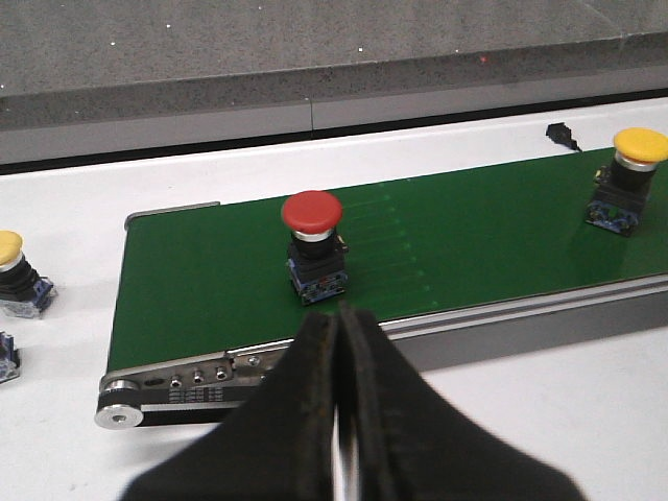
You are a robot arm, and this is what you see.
Quick sanity check: pixel column 330, row 180 more than 1400 mm out from the camera? Return a boolean.
False

Pixel column 189, row 300 is how far from the camera?
Around 368 mm.

Is the camera closer to pixel column 289, row 114 than to pixel column 50, row 244? Return a boolean.
False

Please tell me the depth of pixel column 328, row 233 as seen from the camera.
Around 329 mm.

How far is pixel column 289, row 114 located from pixel column 50, row 244?
Around 291 mm.

